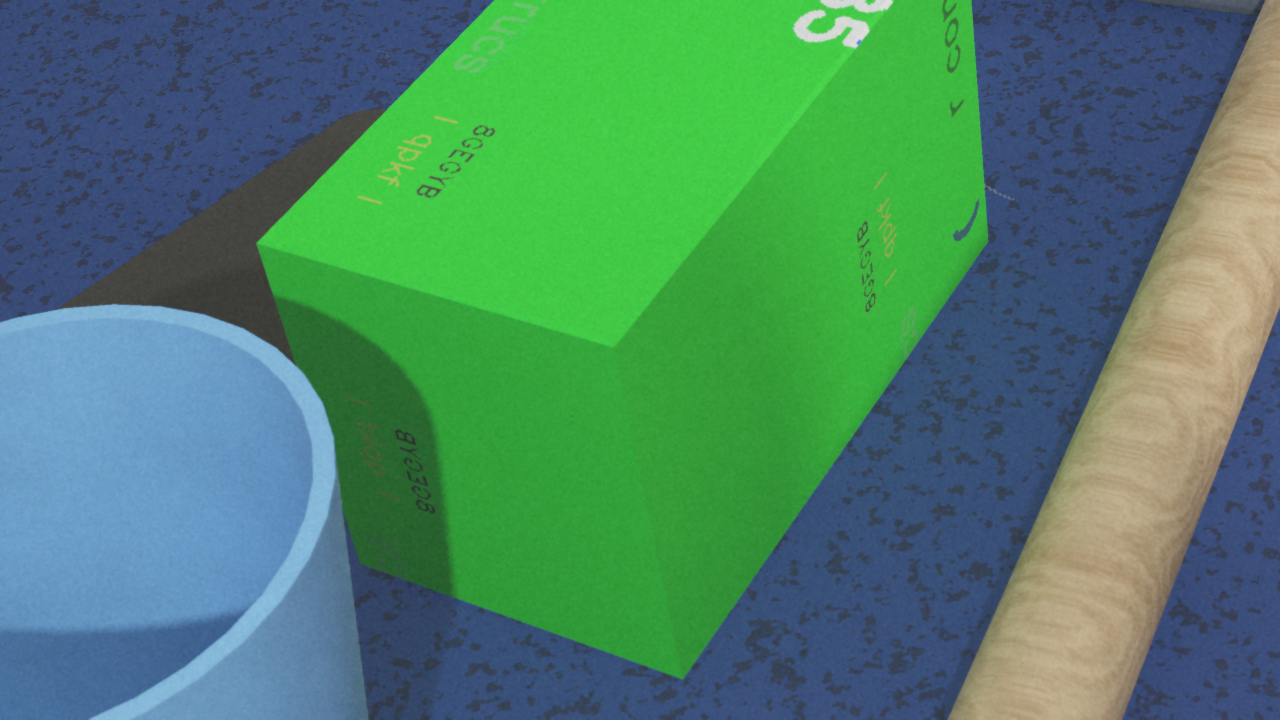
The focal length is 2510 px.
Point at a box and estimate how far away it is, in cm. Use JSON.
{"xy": [629, 294], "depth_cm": 38.1}
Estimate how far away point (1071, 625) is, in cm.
38.9
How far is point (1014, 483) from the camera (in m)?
0.45
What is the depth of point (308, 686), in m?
0.34
